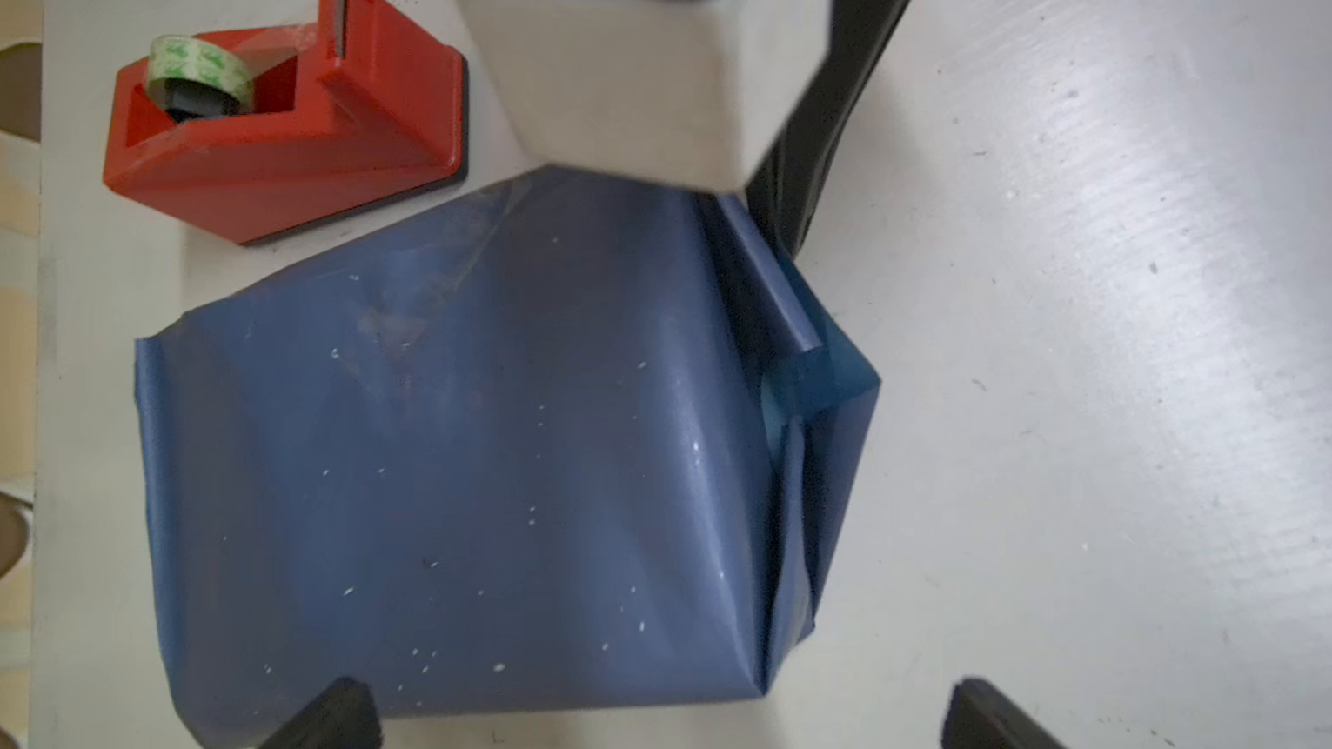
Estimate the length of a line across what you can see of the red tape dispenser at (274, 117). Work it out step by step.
Actual size ≈ 16.3 cm
Edge pixels: (103, 177), (459, 53)
Apparent size = sqrt((459 - 103)^2 + (177 - 53)^2) = 377 px
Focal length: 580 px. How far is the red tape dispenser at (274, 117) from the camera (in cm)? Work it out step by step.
Depth = focal length * actual size / apparent size = 580 * 16.3 / 377 = 25.1 cm
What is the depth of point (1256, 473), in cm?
15.4
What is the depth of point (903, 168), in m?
0.199
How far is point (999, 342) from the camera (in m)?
0.180
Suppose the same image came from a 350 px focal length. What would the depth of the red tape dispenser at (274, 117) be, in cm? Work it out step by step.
Depth = focal length * actual size / apparent size = 350 * 16.3 / 377 = 15.1 cm
